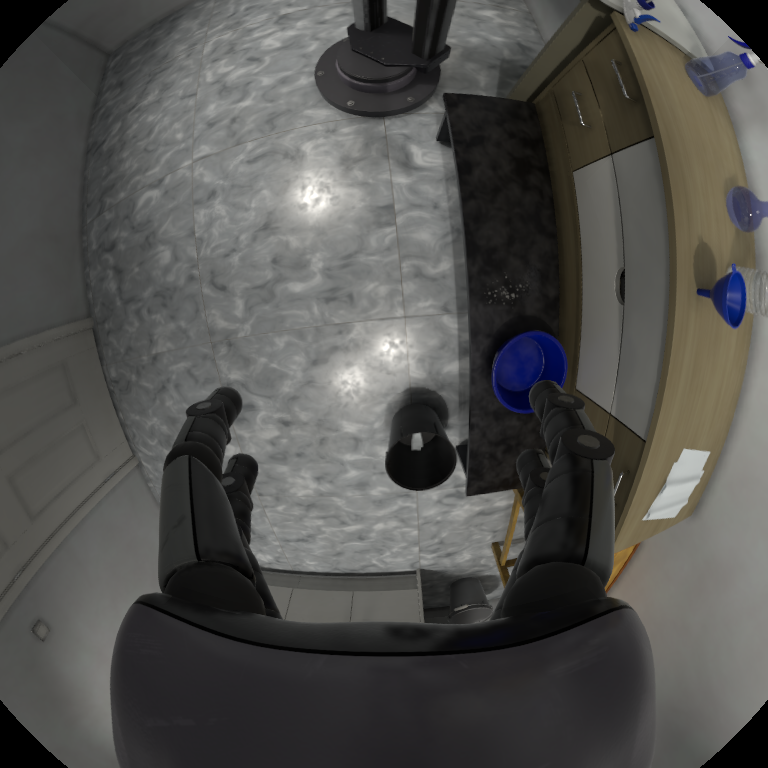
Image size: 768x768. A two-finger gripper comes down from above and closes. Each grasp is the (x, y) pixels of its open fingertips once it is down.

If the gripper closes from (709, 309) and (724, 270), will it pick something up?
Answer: Yes

